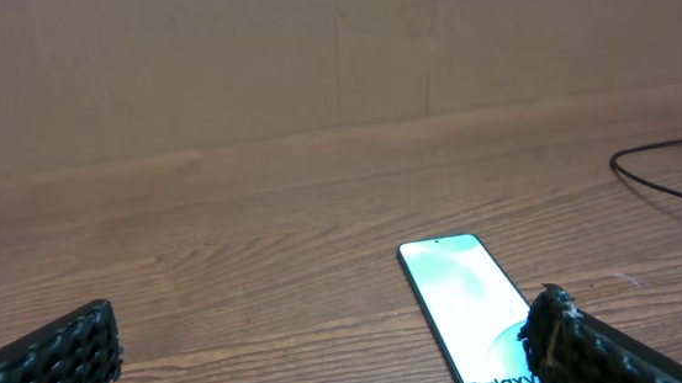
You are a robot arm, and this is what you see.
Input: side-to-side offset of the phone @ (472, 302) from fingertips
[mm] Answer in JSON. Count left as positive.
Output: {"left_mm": -121}
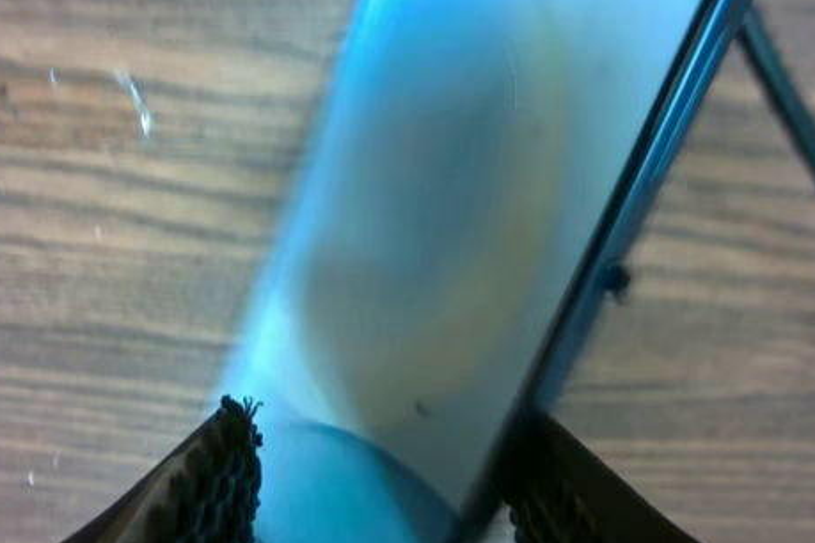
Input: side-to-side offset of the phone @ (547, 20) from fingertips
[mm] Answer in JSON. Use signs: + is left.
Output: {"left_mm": -31}
